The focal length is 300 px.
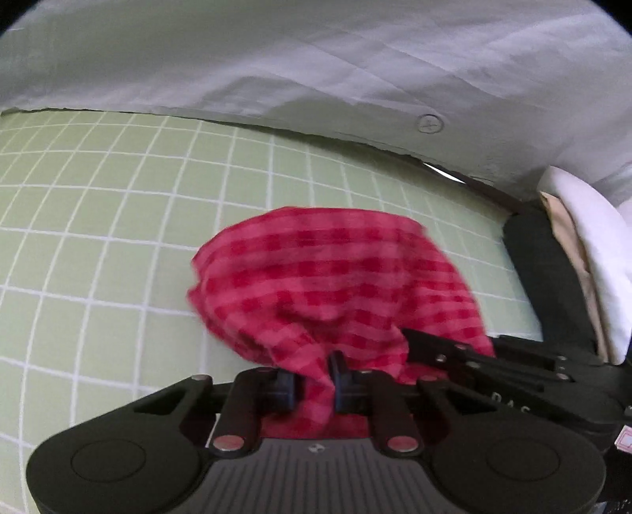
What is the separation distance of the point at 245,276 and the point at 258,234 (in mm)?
20

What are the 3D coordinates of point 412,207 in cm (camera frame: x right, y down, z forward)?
(10.6, -9.2, 31.0)

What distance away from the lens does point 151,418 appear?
64 millimetres

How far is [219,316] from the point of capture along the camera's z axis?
128 mm

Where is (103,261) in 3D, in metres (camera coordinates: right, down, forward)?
(-0.136, -0.018, 0.152)

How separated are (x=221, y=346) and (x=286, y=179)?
0.530ft

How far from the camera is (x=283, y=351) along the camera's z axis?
0.12 metres

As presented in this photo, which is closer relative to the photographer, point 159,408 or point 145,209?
point 159,408

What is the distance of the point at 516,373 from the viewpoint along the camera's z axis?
116 mm

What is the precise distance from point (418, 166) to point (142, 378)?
1.311ft

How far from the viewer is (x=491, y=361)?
12.7cm

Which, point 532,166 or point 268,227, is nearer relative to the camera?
point 268,227

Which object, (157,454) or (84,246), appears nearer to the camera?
(157,454)

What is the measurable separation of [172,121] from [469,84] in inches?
11.63

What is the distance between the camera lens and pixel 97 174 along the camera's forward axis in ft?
0.58

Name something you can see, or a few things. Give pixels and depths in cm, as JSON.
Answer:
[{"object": "green grid mat", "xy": [98, 237], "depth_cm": 15.7}, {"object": "white crumpled sheet", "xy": [316, 59], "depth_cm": 21.3}]

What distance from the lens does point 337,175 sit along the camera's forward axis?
28.4 centimetres

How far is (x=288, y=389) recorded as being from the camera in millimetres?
98
